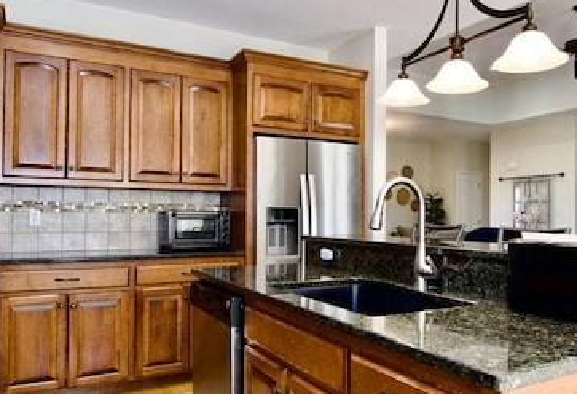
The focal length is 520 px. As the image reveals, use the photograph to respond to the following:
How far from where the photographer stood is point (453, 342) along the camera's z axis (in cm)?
112

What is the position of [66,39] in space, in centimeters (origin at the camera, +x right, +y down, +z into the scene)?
(-144, -104, 380)

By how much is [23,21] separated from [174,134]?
1.25 meters

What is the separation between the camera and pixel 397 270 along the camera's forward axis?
2230mm

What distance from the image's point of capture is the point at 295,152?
4182 mm

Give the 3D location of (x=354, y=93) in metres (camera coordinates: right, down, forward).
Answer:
(0.58, -0.89, 4.48)

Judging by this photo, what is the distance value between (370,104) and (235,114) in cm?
115

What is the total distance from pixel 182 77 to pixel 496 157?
582 centimetres

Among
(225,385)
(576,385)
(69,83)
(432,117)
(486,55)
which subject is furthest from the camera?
(432,117)

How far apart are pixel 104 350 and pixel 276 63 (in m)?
2.38

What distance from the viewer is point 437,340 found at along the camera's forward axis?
114 cm

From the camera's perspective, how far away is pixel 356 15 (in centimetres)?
413

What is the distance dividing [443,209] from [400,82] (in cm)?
691

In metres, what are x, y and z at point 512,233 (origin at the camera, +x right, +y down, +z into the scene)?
(2.21, 0.36, 4.87)

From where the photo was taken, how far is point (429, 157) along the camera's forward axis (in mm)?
9663

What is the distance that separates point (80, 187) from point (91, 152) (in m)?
0.30

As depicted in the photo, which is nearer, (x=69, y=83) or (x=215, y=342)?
(x=215, y=342)

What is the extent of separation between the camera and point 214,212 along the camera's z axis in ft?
13.9

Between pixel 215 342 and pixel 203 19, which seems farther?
pixel 203 19

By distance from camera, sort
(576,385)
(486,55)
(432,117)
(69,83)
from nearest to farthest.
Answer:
(576,385) < (69,83) < (486,55) < (432,117)

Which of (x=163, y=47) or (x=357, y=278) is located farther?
(x=163, y=47)

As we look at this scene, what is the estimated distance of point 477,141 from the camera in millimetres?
9337

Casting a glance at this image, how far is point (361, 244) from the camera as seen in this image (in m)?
2.51
